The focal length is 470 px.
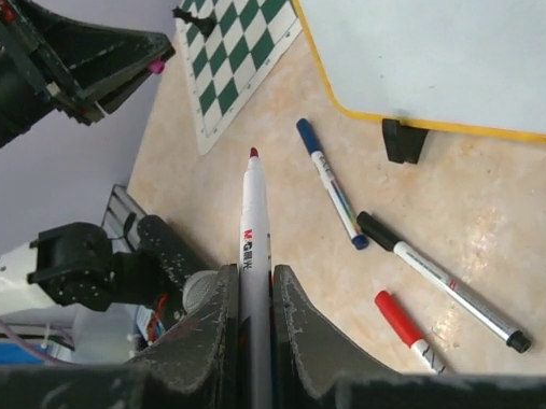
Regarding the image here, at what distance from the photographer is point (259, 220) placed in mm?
148

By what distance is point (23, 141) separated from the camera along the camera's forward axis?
741 mm

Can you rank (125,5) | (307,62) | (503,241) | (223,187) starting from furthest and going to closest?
(125,5) → (223,187) → (307,62) → (503,241)

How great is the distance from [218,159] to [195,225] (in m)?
0.09

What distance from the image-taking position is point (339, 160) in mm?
387

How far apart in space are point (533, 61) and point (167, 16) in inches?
27.48

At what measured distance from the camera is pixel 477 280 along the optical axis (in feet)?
0.89

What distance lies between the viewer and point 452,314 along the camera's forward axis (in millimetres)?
280

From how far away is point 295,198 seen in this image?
425mm

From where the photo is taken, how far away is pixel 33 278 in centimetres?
47.9

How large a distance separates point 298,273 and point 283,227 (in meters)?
0.05

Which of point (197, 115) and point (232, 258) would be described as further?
point (197, 115)

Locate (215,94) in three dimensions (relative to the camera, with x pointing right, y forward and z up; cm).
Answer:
(-7.2, 59.0, 13.9)

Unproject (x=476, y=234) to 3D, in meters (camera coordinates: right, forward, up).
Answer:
(0.122, 0.278, -0.018)

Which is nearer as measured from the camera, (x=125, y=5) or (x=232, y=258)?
(x=232, y=258)

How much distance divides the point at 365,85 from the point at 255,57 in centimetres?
23.9

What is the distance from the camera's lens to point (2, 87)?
1.143ft

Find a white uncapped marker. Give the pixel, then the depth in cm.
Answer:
(253, 206), 15.4 cm
